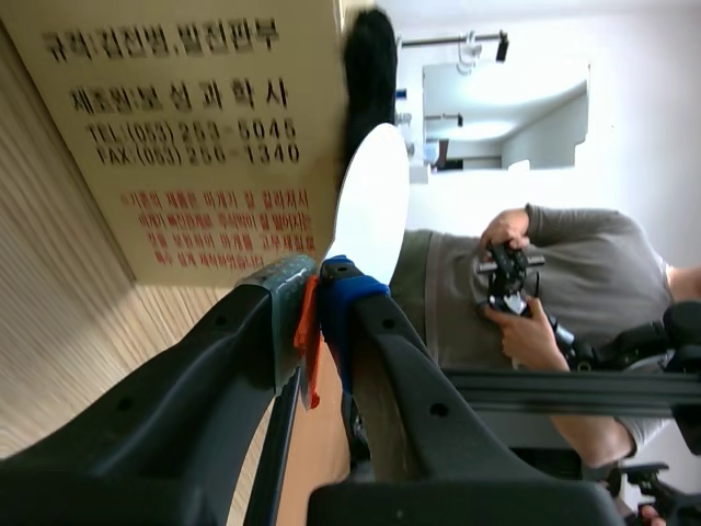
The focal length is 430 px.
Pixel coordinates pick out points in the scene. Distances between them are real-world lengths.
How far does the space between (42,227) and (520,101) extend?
2.70 metres

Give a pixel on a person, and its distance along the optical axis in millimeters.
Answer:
[549, 284], 876 millimeters

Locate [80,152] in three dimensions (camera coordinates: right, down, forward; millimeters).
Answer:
(-97, -38, 149)

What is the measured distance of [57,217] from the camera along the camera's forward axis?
0.486 feet

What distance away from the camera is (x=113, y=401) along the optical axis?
6.0 cm

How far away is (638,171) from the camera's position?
7.439 feet

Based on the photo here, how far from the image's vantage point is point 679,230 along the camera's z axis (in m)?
2.28

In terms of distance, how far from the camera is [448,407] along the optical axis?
2.51 inches

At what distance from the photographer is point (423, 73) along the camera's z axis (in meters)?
2.39

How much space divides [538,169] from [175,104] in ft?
8.22

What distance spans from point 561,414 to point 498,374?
0.13 m

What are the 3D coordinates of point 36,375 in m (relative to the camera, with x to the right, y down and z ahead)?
(-0.106, 0.038, 0.140)

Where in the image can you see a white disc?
(370,202)

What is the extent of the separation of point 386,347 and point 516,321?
2.528 feet

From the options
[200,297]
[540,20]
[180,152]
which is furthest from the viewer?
[540,20]

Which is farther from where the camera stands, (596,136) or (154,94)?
(596,136)

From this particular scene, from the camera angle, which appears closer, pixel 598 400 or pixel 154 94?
pixel 154 94

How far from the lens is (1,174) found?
128 millimetres

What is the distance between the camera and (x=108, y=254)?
173mm
